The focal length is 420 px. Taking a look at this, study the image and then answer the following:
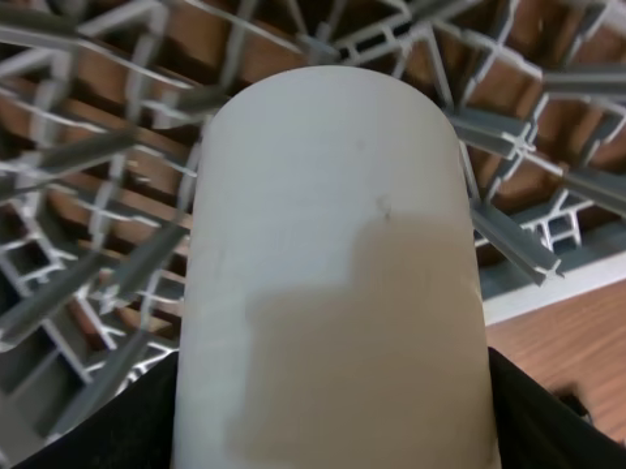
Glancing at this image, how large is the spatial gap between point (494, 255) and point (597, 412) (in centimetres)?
15.7

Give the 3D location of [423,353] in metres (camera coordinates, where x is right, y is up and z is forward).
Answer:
(0.018, -0.020, 0.069)

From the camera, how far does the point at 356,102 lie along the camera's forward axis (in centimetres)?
8.3

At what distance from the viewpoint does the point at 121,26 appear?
0.666 ft

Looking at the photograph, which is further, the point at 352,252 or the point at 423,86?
the point at 423,86

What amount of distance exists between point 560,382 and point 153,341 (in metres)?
0.271

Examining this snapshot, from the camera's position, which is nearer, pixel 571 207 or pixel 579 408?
pixel 571 207

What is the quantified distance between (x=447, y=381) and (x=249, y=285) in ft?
0.121

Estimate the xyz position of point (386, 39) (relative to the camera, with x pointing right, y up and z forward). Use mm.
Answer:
(35, 94, 201)

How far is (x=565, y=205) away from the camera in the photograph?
0.230 metres

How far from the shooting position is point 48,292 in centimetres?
20.0

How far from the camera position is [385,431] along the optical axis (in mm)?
64

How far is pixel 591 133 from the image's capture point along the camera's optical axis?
22.2 centimetres

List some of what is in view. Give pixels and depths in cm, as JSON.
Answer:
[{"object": "pale cup", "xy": [329, 235], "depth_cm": 7.3}]

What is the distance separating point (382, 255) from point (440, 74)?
16.3 centimetres

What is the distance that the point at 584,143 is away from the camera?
0.224 meters

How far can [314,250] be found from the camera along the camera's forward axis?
0.072 meters

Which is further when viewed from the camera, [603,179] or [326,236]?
[603,179]
